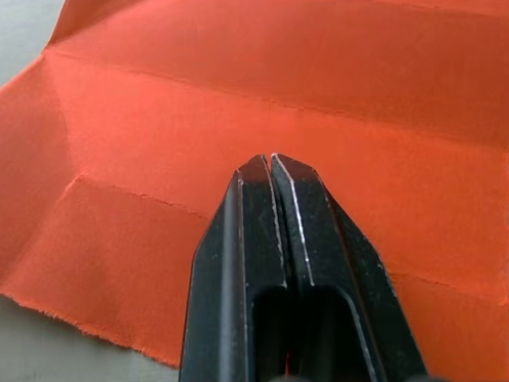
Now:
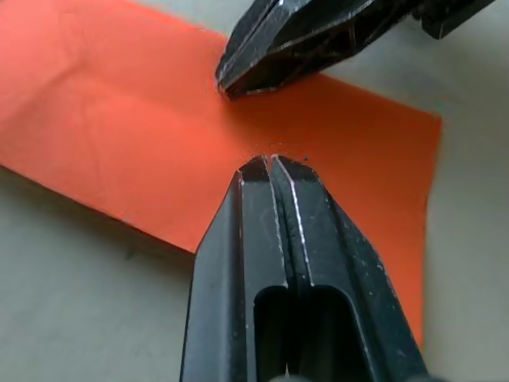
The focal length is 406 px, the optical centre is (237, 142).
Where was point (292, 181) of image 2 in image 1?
on the gripper
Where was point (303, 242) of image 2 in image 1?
on the gripper
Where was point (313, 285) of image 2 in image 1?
on the gripper
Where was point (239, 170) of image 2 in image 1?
on the gripper
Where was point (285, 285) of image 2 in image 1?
on the gripper
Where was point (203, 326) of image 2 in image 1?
on the gripper
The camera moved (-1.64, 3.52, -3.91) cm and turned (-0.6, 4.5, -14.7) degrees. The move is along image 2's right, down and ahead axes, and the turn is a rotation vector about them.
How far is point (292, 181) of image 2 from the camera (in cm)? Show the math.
Same point in image 1: it moves with the camera, so can't triangulate
Estimated depth ≈ 7.3 cm
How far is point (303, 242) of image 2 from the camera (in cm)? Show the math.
Same point in image 1: it moves with the camera, so can't triangulate
Estimated depth ≈ 6.4 cm
